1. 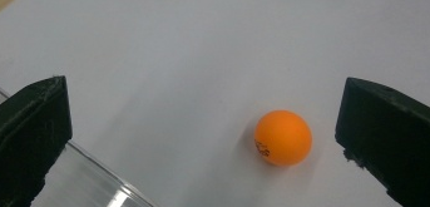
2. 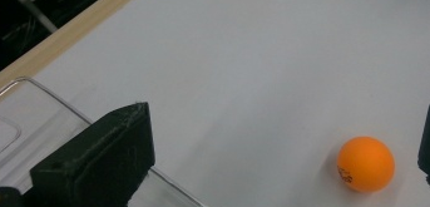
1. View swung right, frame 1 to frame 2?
no
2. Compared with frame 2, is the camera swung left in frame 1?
no
